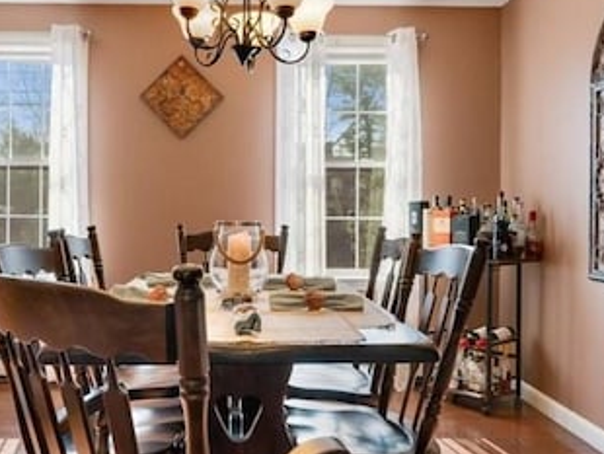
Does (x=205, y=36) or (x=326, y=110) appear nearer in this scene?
(x=205, y=36)

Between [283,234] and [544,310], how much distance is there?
1578 millimetres

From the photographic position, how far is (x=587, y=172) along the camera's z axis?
347cm

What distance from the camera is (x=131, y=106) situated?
427 centimetres

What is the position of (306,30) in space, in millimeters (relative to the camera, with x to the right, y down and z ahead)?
(13, -740, 2597)

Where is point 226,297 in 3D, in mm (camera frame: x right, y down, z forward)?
(-233, 214, 2103)

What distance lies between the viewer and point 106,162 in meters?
4.26

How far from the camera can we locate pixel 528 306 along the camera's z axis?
411 cm

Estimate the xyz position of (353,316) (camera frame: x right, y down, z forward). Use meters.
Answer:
(0.14, 0.24, 1.91)

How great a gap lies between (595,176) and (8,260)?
2659mm

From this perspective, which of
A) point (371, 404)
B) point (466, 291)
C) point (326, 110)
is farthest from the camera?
point (326, 110)

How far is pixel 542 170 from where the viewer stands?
13.1ft

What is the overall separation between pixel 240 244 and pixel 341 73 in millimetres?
2606

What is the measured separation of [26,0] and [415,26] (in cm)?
246

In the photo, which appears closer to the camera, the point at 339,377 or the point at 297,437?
the point at 297,437

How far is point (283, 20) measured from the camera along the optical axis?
237cm

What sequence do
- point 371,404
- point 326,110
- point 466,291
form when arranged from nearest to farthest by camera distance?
point 466,291 → point 371,404 → point 326,110

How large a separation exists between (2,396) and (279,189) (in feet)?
6.68

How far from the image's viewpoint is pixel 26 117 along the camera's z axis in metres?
4.28

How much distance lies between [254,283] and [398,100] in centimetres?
253

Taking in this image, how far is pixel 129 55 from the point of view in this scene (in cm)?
427

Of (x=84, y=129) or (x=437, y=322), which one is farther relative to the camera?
(x=84, y=129)

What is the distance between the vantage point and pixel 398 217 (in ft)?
14.4
